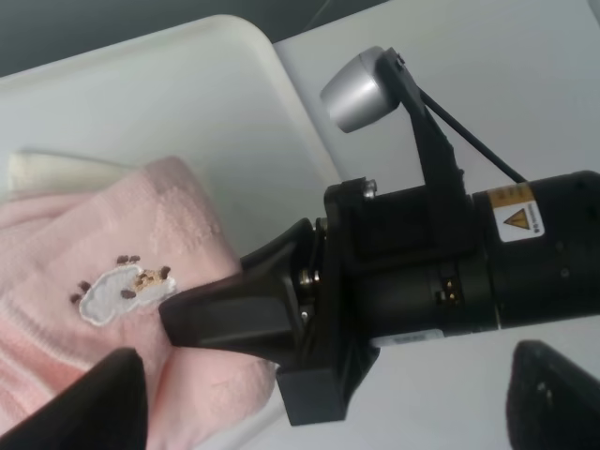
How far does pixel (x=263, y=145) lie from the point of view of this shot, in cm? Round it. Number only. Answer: 42
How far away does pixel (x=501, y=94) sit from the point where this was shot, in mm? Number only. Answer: 545
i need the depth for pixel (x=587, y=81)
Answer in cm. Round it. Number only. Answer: 61
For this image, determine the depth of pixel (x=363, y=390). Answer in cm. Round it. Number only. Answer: 41
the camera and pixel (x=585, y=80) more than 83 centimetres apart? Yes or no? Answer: No
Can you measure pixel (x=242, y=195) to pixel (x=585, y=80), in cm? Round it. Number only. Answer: 42
